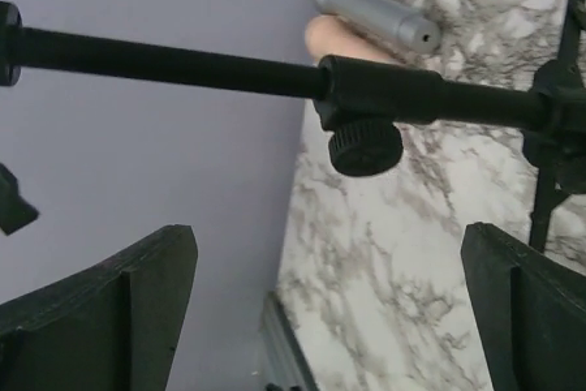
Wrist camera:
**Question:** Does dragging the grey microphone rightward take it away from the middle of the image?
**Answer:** Yes.

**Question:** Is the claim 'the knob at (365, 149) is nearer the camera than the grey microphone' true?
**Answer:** Yes.

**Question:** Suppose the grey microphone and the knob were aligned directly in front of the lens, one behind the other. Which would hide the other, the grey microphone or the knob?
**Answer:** The knob.

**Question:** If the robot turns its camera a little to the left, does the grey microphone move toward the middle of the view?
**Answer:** No.

